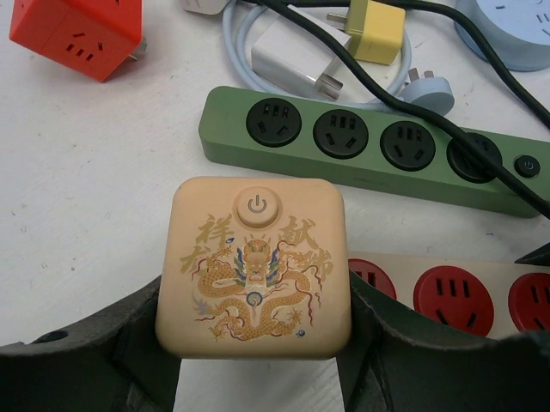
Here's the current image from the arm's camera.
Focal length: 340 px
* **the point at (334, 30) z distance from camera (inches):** 9.8
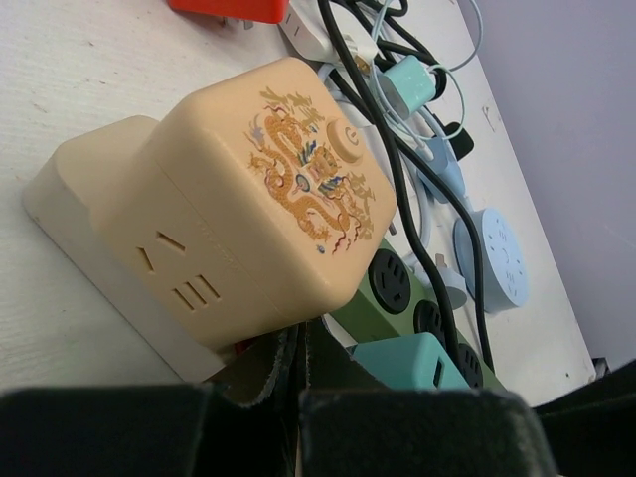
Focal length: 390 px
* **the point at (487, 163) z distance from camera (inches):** 20.9
